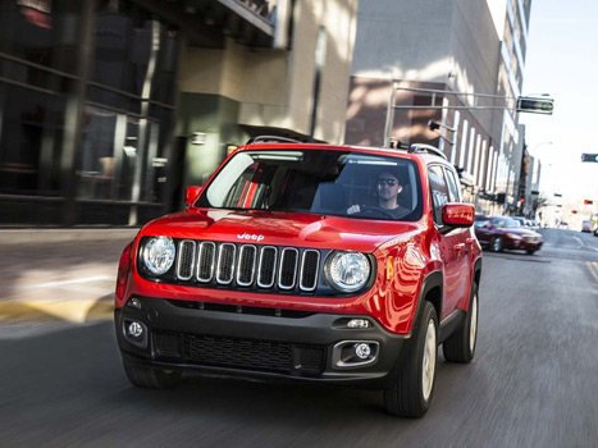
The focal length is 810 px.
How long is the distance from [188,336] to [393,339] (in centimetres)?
115

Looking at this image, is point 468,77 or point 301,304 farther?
point 468,77

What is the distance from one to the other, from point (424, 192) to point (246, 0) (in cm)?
1682

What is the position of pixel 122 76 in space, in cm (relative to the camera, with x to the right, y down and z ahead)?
(-400, -335, 1843)

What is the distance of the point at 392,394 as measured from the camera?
4.82 metres

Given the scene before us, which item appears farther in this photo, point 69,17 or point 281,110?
point 281,110

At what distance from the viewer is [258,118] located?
83.4ft

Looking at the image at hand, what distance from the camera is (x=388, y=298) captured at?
452 centimetres

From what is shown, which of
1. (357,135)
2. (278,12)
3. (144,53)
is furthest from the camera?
(357,135)

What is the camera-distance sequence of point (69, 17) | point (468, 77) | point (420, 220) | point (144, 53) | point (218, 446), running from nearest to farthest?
point (218, 446) → point (420, 220) → point (69, 17) → point (144, 53) → point (468, 77)

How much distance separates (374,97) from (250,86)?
32.5 meters

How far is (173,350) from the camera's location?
462 centimetres

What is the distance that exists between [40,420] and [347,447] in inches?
67.2

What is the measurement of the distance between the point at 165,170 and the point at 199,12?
4.16 metres

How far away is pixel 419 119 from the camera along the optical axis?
55.7 m

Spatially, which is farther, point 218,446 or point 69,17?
point 69,17

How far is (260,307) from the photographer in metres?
4.45

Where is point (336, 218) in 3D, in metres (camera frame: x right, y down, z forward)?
(0.24, -0.04, 5.14)

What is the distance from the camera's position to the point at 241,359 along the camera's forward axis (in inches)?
177

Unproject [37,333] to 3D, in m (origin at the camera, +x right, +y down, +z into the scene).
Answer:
(-2.33, 0.98, 7.28)

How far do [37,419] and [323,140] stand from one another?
25.7 m

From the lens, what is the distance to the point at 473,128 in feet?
242

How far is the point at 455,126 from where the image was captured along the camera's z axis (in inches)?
2402
